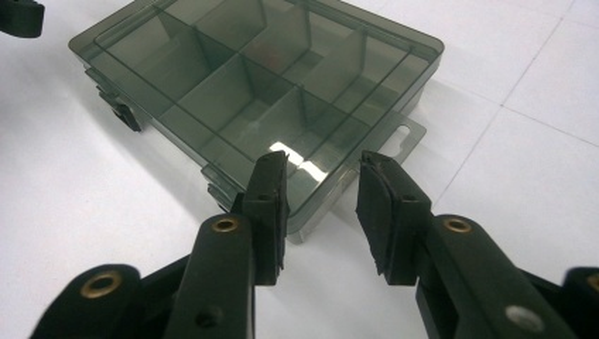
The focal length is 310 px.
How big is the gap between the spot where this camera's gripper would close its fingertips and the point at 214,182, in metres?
0.06

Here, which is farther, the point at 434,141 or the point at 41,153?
the point at 41,153

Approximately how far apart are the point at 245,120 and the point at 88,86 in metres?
0.14

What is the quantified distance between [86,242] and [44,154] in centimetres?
8.6

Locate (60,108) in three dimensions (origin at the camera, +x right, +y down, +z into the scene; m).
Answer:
(-0.189, -0.048, 0.241)

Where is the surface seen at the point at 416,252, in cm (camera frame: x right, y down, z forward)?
(3.0, 2.1, 7.8)

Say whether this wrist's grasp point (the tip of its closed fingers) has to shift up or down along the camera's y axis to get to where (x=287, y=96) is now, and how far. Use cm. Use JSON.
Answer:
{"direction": "up", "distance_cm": 4.5}

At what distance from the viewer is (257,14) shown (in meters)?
0.23

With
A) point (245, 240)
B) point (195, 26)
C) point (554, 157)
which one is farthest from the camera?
point (195, 26)

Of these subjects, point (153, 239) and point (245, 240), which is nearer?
point (245, 240)

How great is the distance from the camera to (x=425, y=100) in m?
0.21

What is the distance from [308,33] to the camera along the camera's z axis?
0.745 feet

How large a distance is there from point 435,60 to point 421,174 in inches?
2.52

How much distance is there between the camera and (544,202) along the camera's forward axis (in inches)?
6.51

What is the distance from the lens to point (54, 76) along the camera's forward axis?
10.24 inches

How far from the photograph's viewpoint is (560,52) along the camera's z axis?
0.703ft

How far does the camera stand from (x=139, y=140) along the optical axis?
0.22 m

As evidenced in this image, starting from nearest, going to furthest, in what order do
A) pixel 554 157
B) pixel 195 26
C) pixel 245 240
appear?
pixel 245 240
pixel 554 157
pixel 195 26

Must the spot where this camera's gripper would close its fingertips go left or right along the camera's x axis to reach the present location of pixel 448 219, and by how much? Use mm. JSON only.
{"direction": "right", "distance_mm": 28}

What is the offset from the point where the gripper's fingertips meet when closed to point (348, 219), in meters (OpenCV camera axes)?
(0.019, 0.022, 0.060)

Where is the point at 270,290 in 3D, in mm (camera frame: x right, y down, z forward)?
(-15, 63, 158)

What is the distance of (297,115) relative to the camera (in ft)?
0.60

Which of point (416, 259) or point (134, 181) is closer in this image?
point (416, 259)

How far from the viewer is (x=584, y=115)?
7.43 inches

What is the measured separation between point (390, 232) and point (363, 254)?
0.287ft

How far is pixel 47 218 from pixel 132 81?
10.5cm

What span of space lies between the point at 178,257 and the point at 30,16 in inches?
6.06
